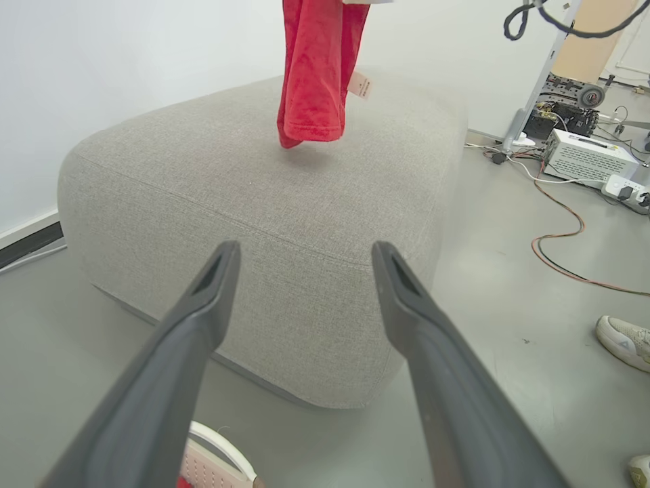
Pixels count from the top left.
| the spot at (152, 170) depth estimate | 39.4cm |
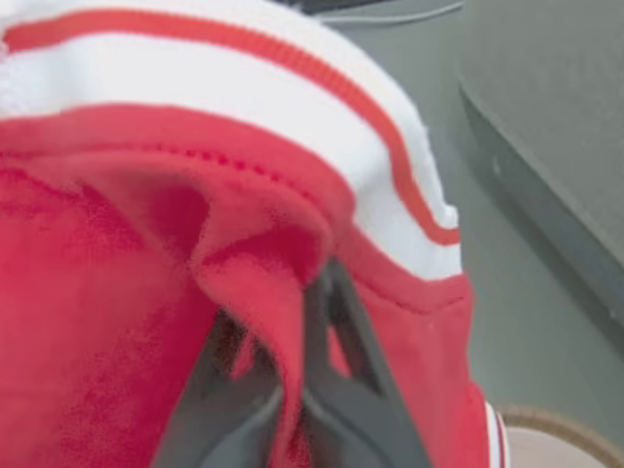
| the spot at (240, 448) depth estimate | 7.4cm |
